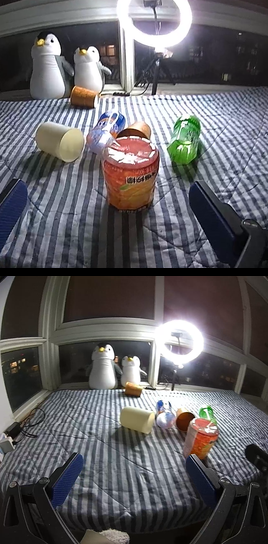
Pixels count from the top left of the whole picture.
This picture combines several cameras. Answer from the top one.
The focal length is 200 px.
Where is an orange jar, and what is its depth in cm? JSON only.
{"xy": [131, 173], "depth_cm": 25.0}
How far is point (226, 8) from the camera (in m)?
0.636
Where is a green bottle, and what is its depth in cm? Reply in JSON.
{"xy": [184, 139], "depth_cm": 37.5}
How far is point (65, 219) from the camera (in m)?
0.284
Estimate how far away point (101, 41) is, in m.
0.821
